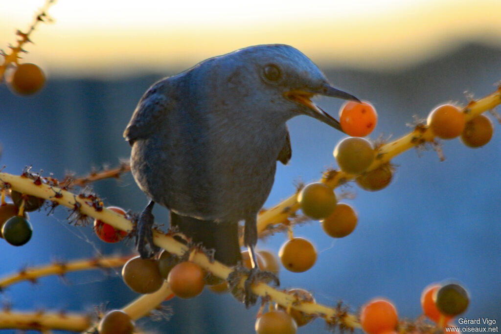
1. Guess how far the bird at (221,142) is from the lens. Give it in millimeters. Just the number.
349
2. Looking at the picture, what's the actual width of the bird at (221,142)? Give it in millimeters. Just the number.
69
